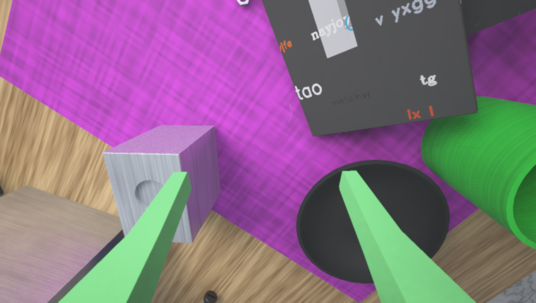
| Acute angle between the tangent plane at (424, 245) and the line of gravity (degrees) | 31 |
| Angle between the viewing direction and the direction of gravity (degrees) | 21 |
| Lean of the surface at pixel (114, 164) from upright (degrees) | 90 |
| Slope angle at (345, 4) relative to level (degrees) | 36 |
